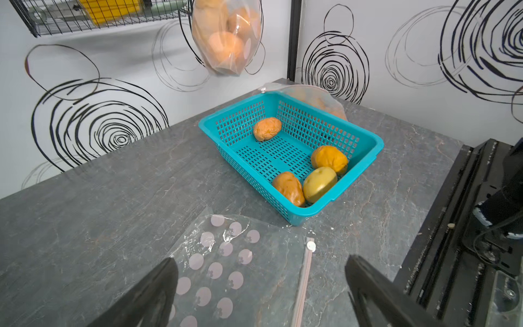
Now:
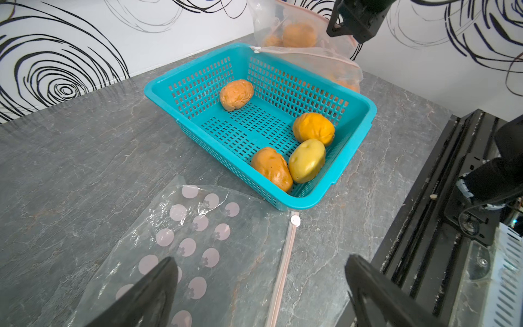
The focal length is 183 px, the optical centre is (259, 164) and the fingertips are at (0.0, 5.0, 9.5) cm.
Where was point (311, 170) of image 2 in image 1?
[319, 191]
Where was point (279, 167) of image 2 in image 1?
[293, 188]
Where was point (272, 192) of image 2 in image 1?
[286, 206]
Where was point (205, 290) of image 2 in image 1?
[232, 311]
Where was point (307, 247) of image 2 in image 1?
[325, 273]
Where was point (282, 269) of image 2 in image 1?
[300, 291]
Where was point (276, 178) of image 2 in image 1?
[290, 196]
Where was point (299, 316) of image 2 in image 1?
out of view
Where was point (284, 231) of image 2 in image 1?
[301, 256]
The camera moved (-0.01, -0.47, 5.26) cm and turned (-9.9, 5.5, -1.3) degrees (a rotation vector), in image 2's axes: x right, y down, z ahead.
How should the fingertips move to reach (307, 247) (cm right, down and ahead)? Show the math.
In image 1: (325, 273)
Lens distortion: small, but non-square pixels can throw off triangulation
Estimated depth ≈ 28.4 cm
Right of the camera ≈ 7.4 cm
Down from the camera ≈ 11.9 cm
Offset = (right, down, depth) - fingertips = (7.4, 11.9, 28.4) - (0.0, 5.0, 9.5) = (7.4, 6.9, 18.9) cm
Between the fingers? no
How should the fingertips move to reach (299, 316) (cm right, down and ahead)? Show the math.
In image 1: out of view, so can't triangulate
Estimated depth ≈ 23.5 cm
Right of the camera ≈ 5.1 cm
Down from the camera ≈ 18.3 cm
Offset = (right, down, depth) - fingertips = (5.1, 18.3, 23.5) - (0.0, 5.0, 9.5) = (5.1, 13.3, 14.0) cm
Between the fingers? no
